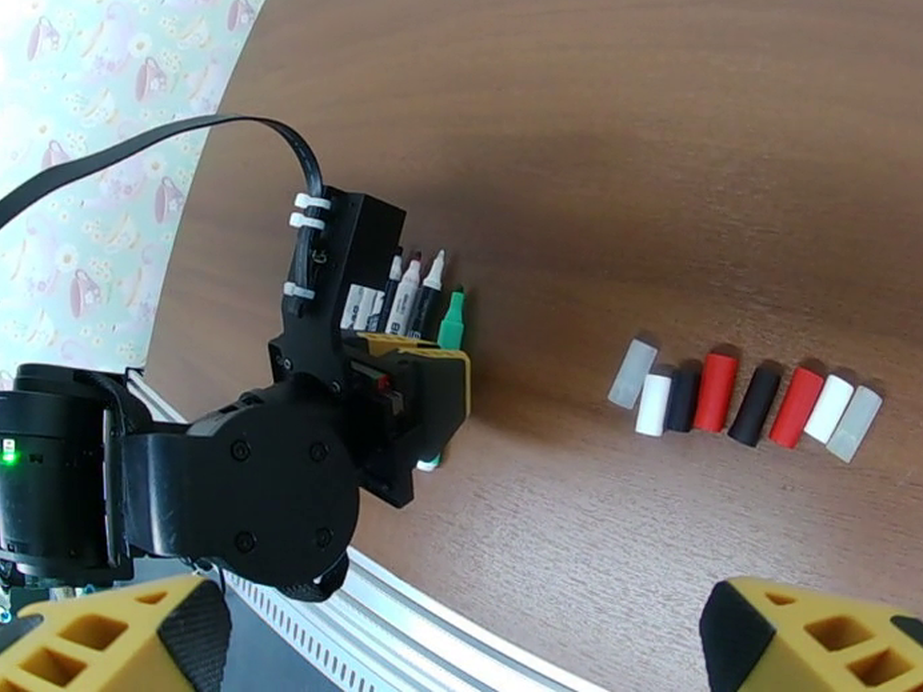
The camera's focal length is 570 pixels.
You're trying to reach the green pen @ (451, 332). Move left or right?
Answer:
left
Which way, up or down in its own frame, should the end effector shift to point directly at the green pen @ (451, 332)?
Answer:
down
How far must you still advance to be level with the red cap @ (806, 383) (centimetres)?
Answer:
14.1 centimeters
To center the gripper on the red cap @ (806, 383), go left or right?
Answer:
right
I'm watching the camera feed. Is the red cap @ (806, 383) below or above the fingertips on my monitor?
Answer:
above
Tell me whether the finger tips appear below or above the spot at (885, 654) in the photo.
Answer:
above
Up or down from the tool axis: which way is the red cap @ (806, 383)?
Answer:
down
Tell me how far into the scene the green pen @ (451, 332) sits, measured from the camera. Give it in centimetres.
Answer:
36.9 centimeters
